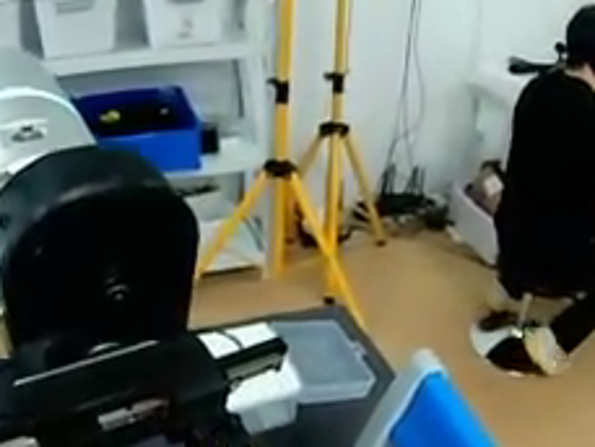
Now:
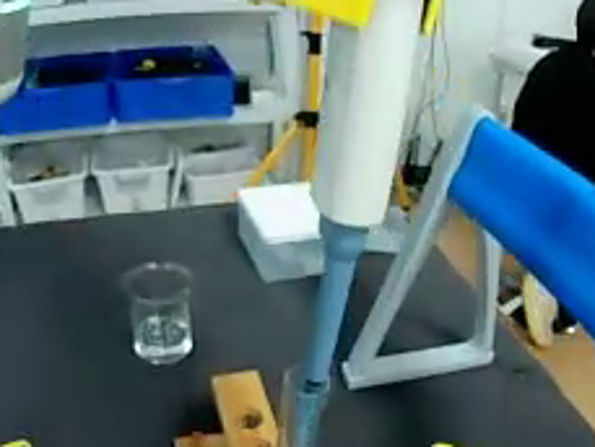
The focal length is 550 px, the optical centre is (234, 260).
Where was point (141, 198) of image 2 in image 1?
hidden
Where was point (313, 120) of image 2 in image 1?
[282, 170]
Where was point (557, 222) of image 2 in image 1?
out of view
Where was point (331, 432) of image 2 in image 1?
out of view
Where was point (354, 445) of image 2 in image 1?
out of view
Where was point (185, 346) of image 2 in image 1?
out of view
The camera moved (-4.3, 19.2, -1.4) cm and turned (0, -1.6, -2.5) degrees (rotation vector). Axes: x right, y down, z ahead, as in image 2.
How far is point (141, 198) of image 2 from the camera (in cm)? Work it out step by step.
Match in image 1: hidden, so can't triangulate
Estimated depth ≈ 212.3 cm
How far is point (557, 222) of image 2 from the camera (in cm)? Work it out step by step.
Match in image 1: out of view, so can't triangulate
Estimated depth ≈ 29.4 cm
